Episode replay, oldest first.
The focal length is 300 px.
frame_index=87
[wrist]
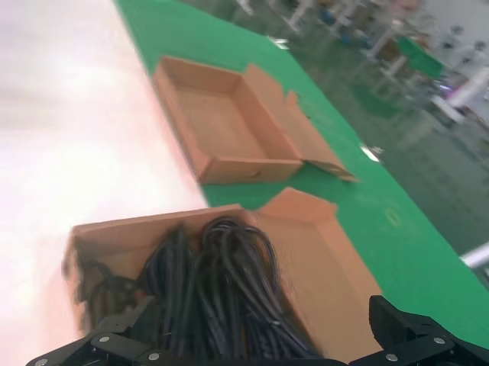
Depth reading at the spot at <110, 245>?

~0.273 meters.

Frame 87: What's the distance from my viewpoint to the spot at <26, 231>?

~0.269 meters.

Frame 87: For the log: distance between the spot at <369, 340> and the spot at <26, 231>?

~0.406 meters.

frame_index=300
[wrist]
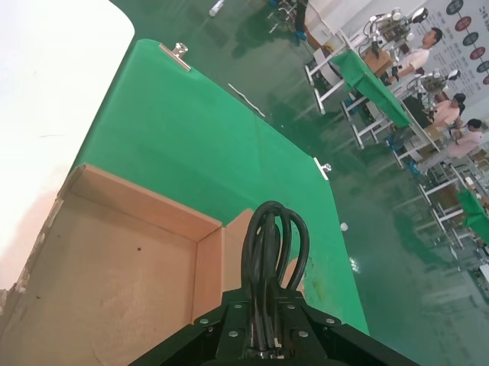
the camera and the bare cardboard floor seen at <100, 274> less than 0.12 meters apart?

No.

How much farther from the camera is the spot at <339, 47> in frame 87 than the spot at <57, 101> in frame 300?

4.230 meters.

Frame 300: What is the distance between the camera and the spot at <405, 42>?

~4.142 meters.

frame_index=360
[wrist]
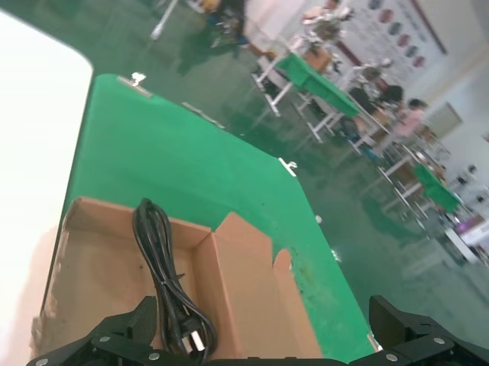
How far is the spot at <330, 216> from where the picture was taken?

~2.840 meters.

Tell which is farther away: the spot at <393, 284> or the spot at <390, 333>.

The spot at <393, 284>.

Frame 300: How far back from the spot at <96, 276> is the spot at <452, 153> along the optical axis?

~4.294 meters.

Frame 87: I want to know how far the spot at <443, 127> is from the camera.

~4.212 meters.

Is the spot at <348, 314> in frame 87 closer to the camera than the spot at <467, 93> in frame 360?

Yes.

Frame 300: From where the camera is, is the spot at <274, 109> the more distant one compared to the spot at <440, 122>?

No.

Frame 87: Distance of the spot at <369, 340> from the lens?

~0.379 meters.

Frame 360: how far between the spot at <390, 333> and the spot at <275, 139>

~3.304 meters.

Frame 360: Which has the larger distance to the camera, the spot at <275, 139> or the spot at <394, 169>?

The spot at <394, 169>.

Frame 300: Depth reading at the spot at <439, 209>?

~4.368 meters.

